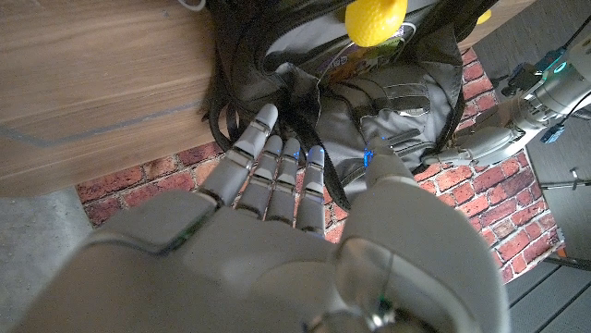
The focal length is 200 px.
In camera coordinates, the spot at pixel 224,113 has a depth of 47.9 centimetres.
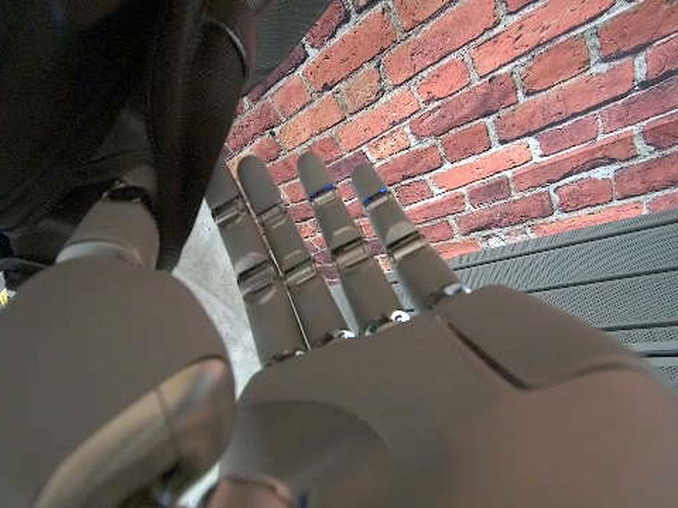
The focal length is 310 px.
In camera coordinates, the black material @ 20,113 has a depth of 8.9 centimetres.
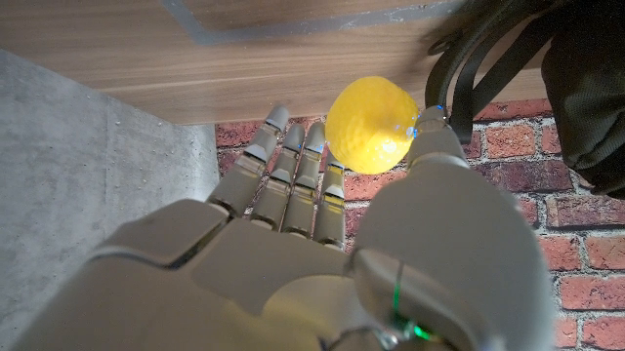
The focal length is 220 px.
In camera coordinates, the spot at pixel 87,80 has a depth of 30.0 centimetres.
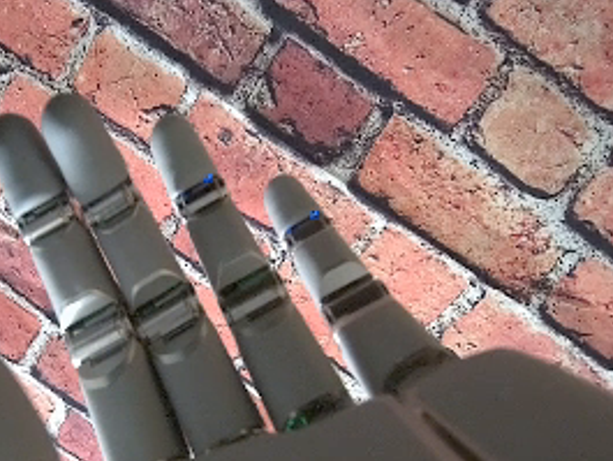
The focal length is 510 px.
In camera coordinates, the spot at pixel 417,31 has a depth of 45.5 centimetres.
